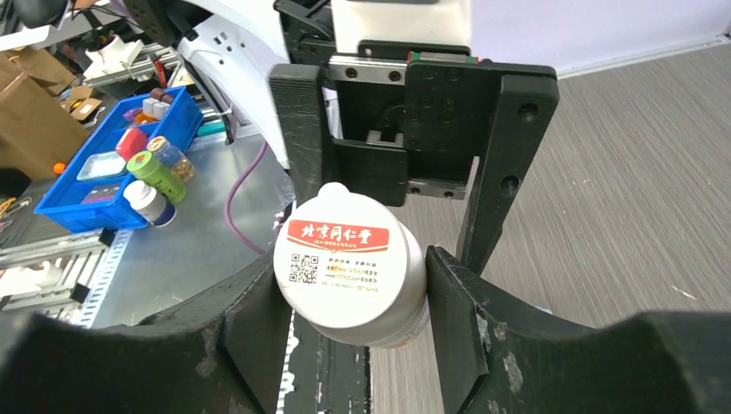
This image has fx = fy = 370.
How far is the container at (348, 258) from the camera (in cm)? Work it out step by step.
Physical span ≈ 3.8 cm
Edges: (309, 321), (402, 225)
Span in the image = √((402 - 309)² + (321 - 225)²) = 134 px
Depth = focal length · physical span / span in the image = 370 · 3.8 / 134 = 10.5 cm
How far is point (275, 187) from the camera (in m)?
0.699
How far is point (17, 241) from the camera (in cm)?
81.4
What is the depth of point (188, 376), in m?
0.059
